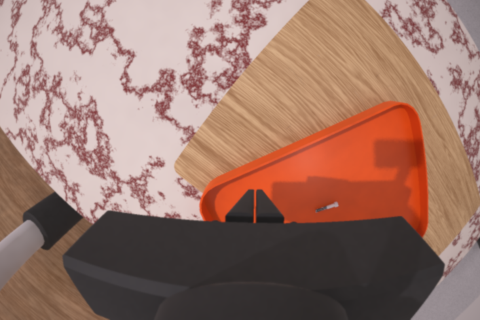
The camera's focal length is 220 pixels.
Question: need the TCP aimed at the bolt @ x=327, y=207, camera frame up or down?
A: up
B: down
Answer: B

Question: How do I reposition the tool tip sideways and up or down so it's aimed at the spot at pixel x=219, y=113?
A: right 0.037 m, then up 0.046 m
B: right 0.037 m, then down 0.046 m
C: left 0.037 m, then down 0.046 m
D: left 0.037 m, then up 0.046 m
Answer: D

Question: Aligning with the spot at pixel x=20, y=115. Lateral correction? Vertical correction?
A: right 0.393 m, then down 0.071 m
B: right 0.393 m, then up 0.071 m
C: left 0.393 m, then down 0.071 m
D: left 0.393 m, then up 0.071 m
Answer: D

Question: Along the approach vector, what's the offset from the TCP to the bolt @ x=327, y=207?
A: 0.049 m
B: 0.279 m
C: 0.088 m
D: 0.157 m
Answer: C

